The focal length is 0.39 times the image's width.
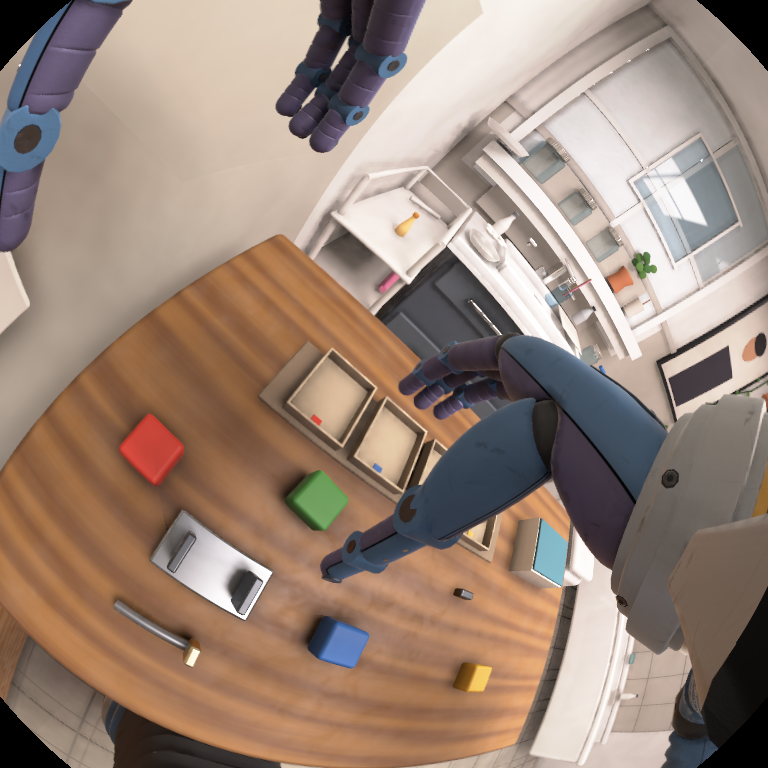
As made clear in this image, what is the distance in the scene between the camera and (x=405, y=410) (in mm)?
410

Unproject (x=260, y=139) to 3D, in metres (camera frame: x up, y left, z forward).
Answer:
(0.331, 0.167, 0.283)

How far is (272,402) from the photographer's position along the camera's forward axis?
0.966 feet

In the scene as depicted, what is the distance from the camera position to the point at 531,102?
3.001 feet

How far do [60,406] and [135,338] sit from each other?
106 millimetres

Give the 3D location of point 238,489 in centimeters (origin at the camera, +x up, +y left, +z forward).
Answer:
(-9.8, 13.5, 24.3)

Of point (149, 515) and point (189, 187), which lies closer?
point (149, 515)

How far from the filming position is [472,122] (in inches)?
40.26

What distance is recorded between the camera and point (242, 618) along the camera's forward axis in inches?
7.20

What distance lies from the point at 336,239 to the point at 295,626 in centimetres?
118.5

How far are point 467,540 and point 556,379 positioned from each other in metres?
0.361

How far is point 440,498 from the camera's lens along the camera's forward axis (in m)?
0.091

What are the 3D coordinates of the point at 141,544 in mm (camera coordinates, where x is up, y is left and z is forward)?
(-135, 204, 166)

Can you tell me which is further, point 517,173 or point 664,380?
point 664,380

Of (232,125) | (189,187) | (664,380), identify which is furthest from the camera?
(664,380)

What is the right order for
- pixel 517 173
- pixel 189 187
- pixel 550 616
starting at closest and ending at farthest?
pixel 189 187
pixel 550 616
pixel 517 173

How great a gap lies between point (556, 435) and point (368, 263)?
117.4 centimetres

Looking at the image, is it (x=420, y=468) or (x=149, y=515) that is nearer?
(x=149, y=515)

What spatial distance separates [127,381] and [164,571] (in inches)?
6.88

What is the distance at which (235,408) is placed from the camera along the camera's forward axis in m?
0.272

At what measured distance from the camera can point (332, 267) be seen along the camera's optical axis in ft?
3.259

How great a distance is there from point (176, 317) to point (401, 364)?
1.020 ft

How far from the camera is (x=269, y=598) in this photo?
212 mm
